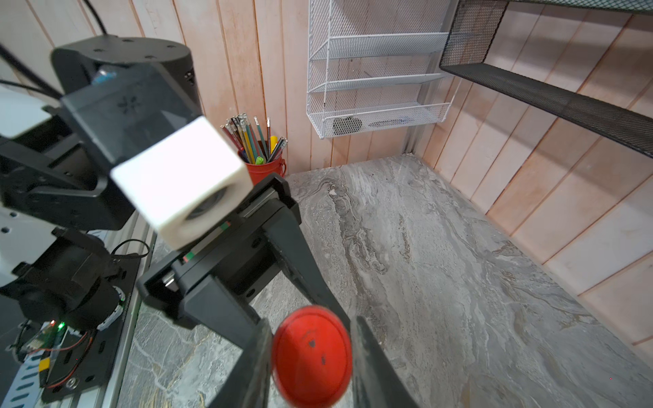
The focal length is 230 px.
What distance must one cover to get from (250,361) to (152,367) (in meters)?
0.36

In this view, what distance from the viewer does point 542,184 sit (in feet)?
1.45

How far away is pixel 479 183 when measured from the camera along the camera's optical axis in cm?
56.1

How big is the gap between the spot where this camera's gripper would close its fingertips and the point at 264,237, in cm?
6.5

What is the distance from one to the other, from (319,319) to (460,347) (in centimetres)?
36.0

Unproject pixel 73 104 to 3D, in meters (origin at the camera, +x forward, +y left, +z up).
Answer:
(0.063, 0.066, 0.025)

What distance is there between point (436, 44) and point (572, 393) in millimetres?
575

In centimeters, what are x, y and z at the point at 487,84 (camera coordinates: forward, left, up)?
(37.0, -28.4, 17.7)

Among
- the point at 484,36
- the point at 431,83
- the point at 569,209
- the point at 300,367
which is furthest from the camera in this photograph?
the point at 431,83

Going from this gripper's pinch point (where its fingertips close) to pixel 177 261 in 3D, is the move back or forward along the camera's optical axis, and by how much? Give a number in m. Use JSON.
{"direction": "forward", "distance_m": 0.029}

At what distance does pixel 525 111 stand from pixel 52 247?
0.77 m

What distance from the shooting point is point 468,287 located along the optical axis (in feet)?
1.31

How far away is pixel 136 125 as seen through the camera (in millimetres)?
66

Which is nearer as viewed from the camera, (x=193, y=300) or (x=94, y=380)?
(x=193, y=300)

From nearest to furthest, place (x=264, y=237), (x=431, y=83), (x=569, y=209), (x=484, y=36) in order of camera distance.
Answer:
(x=264, y=237) < (x=569, y=209) < (x=484, y=36) < (x=431, y=83)

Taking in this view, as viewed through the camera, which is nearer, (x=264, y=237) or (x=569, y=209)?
(x=264, y=237)

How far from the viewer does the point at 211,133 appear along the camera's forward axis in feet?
0.22

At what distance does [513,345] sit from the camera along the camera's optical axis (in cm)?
33.8

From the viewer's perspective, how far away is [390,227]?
1.635 feet

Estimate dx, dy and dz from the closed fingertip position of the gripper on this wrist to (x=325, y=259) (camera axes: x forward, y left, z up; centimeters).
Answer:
(34.5, -2.2, -5.4)

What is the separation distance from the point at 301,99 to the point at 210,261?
534 millimetres

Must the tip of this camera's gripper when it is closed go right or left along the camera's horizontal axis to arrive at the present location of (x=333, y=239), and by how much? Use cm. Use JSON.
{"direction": "right", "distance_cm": 4.1}

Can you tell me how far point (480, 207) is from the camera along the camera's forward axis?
565mm

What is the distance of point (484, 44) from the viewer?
45.1 centimetres

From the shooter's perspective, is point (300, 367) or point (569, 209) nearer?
point (300, 367)

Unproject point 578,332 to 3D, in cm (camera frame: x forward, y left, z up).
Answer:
(35.0, -40.8, -18.8)

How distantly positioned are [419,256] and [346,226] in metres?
0.15
